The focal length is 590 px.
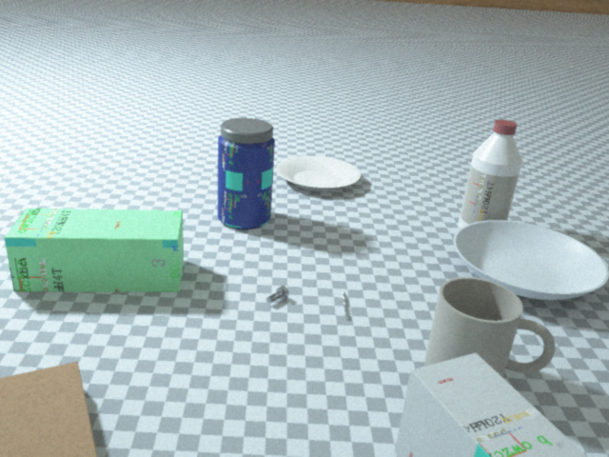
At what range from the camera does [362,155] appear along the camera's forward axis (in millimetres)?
1151

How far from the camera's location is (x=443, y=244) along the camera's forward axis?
33.31 inches

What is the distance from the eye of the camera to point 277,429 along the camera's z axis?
1.682ft

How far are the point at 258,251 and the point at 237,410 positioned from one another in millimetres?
290

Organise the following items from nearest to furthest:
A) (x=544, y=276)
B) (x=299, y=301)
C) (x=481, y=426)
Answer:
(x=481, y=426) < (x=299, y=301) < (x=544, y=276)

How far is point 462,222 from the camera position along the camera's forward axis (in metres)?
0.886

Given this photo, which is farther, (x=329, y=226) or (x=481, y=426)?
(x=329, y=226)

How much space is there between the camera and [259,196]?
0.817 meters

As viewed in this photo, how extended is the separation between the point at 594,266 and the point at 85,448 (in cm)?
63.5

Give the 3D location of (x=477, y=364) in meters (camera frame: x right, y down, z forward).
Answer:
(0.136, 0.107, 0.473)

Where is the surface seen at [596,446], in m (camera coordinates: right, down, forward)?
(0.255, 0.190, 0.527)

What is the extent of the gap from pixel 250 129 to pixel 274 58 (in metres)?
1.209

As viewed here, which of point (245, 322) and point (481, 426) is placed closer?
point (481, 426)

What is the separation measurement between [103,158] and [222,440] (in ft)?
2.259

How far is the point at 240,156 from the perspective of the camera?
30.84 inches

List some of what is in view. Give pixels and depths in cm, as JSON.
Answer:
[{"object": "plate", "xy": [318, 172], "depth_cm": 104.4}, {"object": "mug", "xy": [481, 333], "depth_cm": 54.2}]

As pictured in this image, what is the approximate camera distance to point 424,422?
45.3cm

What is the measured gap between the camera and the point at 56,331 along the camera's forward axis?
1.988 feet
